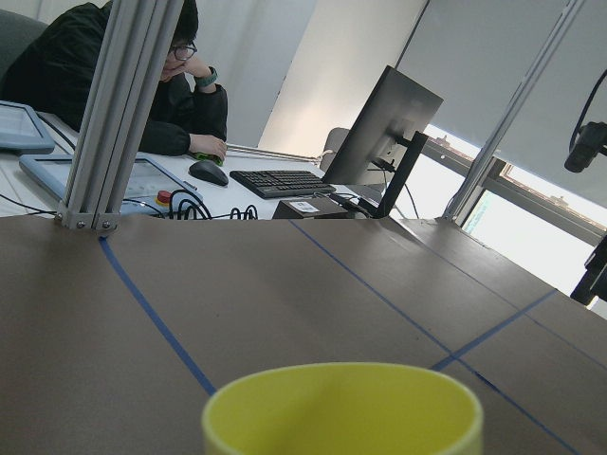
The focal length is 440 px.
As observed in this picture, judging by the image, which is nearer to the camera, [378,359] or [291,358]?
[291,358]

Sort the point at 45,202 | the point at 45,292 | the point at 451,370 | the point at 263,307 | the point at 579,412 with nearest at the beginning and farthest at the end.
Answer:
the point at 45,292 < the point at 263,307 < the point at 451,370 < the point at 579,412 < the point at 45,202

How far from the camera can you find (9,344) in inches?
14.54

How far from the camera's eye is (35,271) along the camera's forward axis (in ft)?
1.504

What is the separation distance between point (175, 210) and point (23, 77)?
2.214 ft

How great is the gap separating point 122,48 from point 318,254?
45.6cm

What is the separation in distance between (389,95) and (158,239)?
71.0 centimetres

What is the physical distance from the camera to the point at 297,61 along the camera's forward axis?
2301 millimetres

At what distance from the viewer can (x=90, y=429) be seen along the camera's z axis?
1.096ft

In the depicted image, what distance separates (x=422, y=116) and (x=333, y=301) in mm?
862

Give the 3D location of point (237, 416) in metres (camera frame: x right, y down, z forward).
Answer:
(-0.020, 0.057, 0.133)

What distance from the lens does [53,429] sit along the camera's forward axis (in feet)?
1.057

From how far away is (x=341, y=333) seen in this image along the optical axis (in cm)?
59.9

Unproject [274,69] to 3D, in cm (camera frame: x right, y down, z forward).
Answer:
(-15.3, -84.4, 232.6)

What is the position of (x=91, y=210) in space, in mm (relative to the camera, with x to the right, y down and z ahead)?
(-264, -23, 549)

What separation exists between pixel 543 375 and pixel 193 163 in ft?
2.997

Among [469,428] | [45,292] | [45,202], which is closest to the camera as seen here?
[469,428]

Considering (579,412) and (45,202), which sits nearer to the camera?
(579,412)

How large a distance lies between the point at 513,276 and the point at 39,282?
112.5cm

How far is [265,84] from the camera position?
237.0 centimetres

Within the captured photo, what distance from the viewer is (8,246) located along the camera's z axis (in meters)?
0.473

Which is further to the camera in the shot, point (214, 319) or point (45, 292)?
point (214, 319)

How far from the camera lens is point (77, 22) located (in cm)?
106.8
